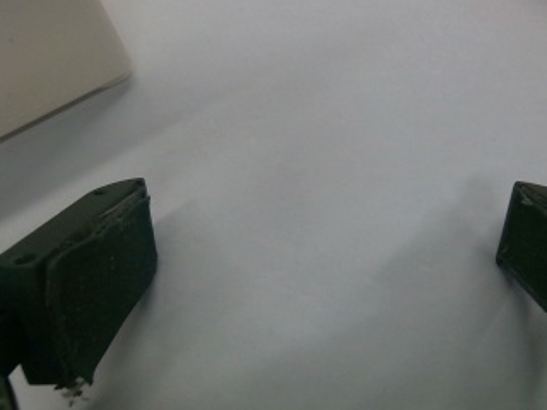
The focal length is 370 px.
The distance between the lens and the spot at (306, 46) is 0.13 meters.
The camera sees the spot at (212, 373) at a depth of 0.09 meters.
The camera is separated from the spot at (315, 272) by 0.10 meters.
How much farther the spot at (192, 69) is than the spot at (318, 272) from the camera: 0.03 meters.
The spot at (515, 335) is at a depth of 0.09 meters.
